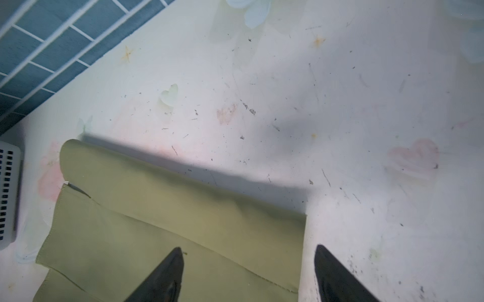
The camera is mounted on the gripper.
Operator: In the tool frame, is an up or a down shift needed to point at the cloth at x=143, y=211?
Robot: down
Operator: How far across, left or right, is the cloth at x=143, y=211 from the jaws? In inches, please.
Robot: 5.0 left
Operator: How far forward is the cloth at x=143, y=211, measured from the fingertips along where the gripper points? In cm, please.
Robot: 10.5
